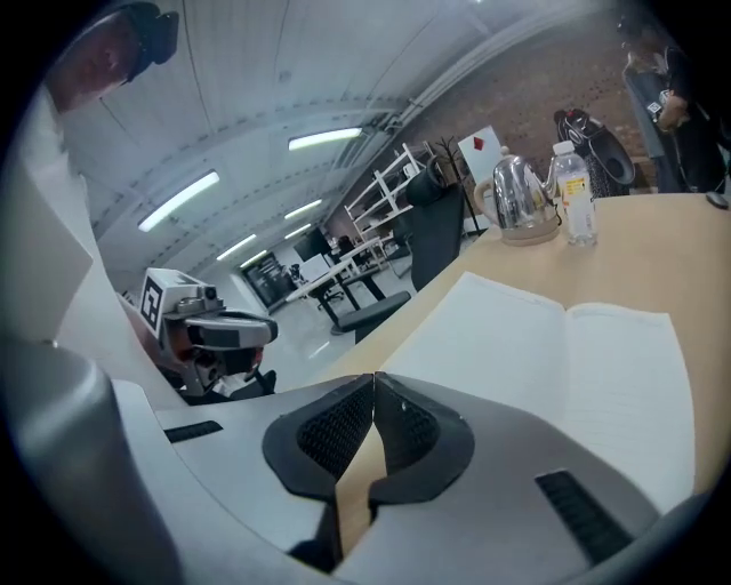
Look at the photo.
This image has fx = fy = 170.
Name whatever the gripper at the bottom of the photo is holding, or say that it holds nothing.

nothing

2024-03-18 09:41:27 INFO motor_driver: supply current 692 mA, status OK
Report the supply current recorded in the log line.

The supply current recorded was 692 mA.

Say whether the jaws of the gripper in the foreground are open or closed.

closed, or nearly so

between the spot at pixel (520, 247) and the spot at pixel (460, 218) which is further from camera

The spot at pixel (460, 218).

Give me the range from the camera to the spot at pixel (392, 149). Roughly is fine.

Around 2974 mm.

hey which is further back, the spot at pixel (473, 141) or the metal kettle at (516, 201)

The spot at pixel (473, 141).

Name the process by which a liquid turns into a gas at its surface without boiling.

evaporation

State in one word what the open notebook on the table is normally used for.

writing

